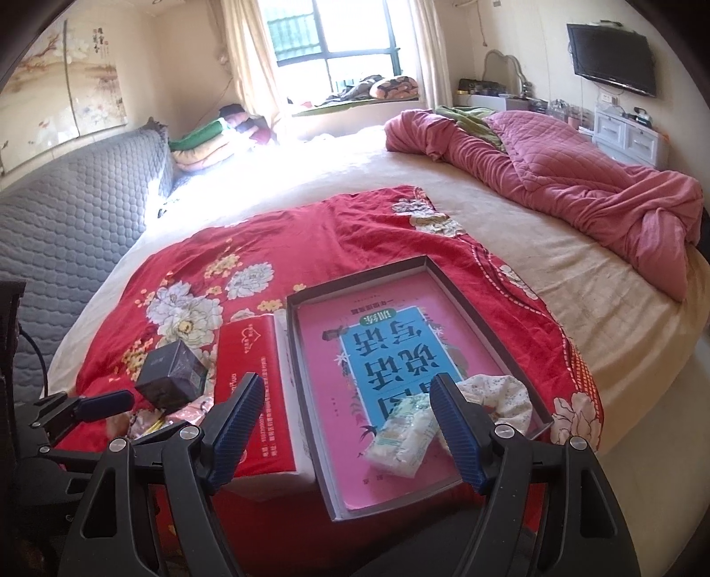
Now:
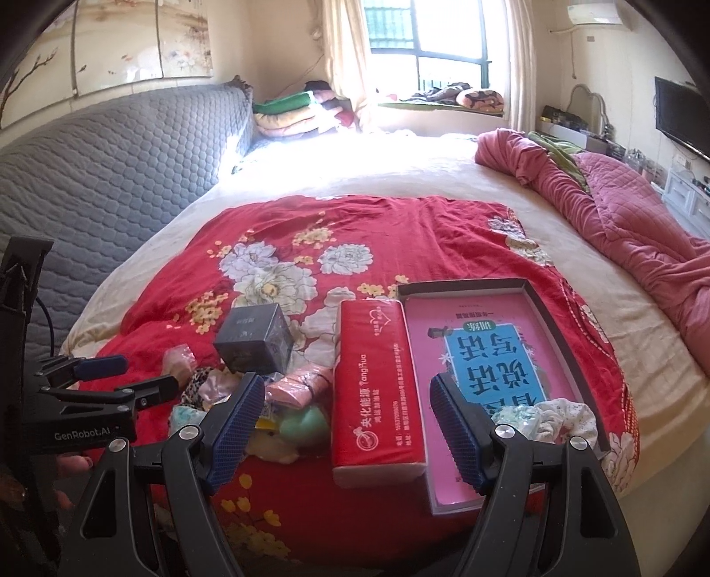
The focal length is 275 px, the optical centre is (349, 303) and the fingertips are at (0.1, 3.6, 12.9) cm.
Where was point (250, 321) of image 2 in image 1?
[160, 360]
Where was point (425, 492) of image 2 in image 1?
[322, 498]
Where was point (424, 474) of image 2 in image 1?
[317, 480]
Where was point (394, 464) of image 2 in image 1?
[263, 475]
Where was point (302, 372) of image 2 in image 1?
[203, 399]
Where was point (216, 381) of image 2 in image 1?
[143, 420]
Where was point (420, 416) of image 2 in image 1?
[295, 424]
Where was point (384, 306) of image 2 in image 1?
[256, 322]
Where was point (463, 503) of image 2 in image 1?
[375, 505]
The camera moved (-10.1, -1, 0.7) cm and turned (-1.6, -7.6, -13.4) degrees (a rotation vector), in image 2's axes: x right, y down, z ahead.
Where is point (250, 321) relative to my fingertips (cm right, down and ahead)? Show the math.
In image 1: (160, 360)
Lens distortion: too large to triangulate
Depth by eye: about 32.8 cm
Right of the camera: about -12.4 cm
Down from the camera: about 2.1 cm
Offset = (right, down, depth) - fingertips = (-12.4, 2.1, 32.8) - (0.1, 3.6, 12.9) = (-12.5, -1.5, 19.9) cm
Between the fingers? no
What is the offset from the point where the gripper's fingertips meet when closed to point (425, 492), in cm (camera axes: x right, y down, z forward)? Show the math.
In image 1: (322, 498)
Lens distortion: too large to triangulate
Depth by eye: about 19.1 cm
Right of the camera: about 6.5 cm
Down from the camera: about 16.3 cm
Offset = (right, down, depth) - fingertips = (6.5, 16.3, 19.1) - (0.1, 3.6, 12.9) = (6.4, 12.7, 6.2) cm
Between the fingers? no
